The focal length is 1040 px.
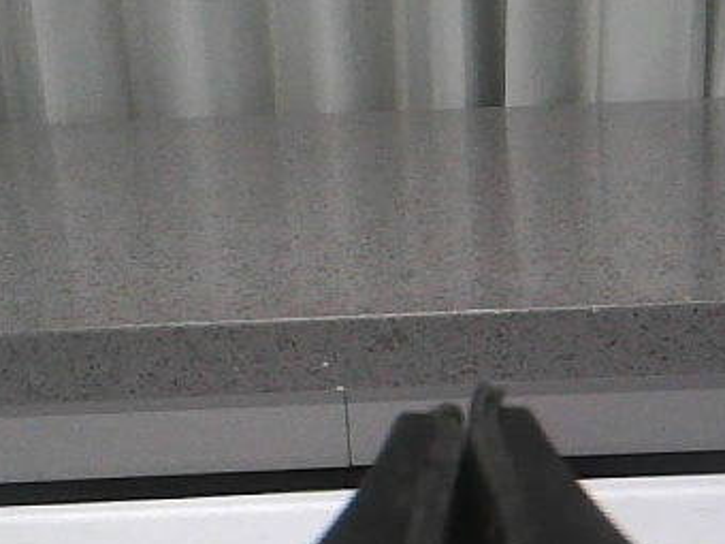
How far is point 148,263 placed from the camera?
0.64m

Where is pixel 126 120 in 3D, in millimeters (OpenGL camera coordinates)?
(-259, 168, -1187)

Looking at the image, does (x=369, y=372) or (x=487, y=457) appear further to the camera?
(x=369, y=372)

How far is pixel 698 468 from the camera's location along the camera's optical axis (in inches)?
21.38

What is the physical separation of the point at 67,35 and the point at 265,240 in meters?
0.58

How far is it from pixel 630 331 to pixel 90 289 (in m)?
0.30

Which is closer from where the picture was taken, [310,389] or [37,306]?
[310,389]

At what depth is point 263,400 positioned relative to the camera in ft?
1.79

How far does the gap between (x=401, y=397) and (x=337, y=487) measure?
6.5 cm

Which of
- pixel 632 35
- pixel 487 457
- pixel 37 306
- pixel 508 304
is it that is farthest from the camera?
pixel 632 35

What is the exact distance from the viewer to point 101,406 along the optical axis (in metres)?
0.55

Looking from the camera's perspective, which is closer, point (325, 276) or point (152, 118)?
point (325, 276)

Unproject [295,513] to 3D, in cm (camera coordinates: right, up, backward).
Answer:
(-3.3, -12.1, -53.9)

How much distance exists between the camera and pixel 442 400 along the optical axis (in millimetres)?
533

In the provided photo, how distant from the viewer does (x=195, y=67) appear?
1143mm

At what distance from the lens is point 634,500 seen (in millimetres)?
521

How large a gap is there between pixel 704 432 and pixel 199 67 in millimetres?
766

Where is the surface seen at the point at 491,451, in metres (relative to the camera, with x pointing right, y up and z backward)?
(0.013, -0.019, -0.109)

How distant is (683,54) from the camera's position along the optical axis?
108.3 cm

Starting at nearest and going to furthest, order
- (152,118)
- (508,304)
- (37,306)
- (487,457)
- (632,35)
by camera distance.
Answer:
(487,457) → (508,304) → (37,306) → (632,35) → (152,118)

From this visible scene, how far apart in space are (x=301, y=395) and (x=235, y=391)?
0.03 metres

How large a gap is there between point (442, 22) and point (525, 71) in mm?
104

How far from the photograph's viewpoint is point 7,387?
54.8cm
